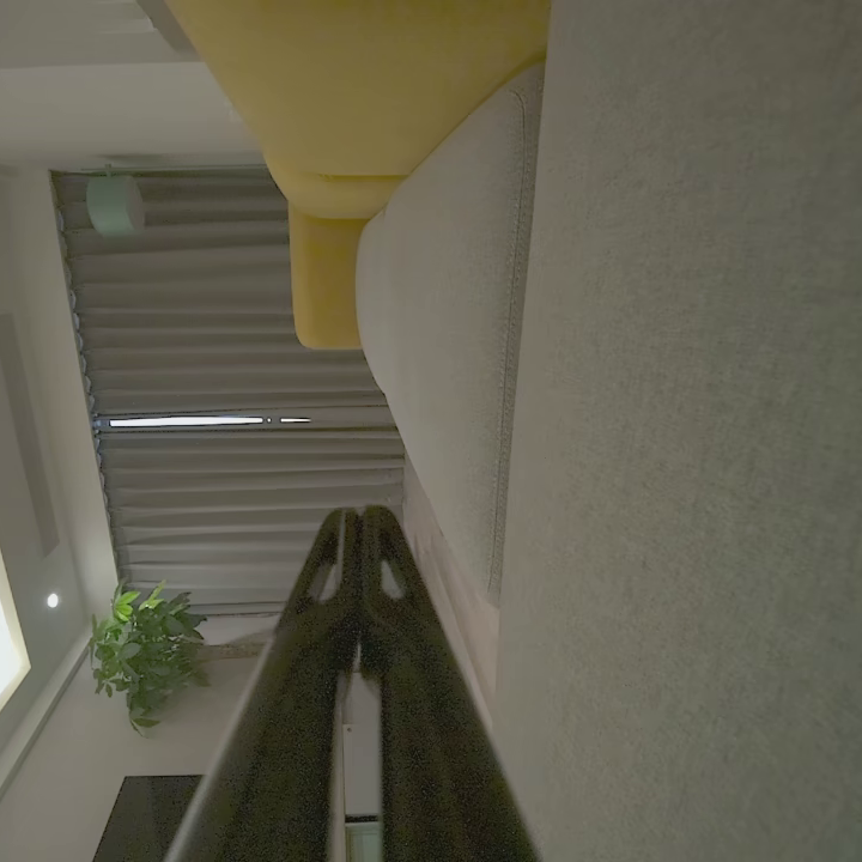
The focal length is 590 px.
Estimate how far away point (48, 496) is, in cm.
372.4
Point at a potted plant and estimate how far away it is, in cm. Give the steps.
Pixel: (143, 648)
Opposite edges: (96, 687), (192, 613)
Span in the image = sqrt((192 - 96)^2 + (687 - 613)^2) = 121 px
Actual span ≈ 65.8 cm
Depth = focal length * actual span / span in the image = 590 * 65.8 / 121 = 320.8 cm
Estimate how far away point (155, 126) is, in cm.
227.2
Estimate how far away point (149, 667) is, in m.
3.331
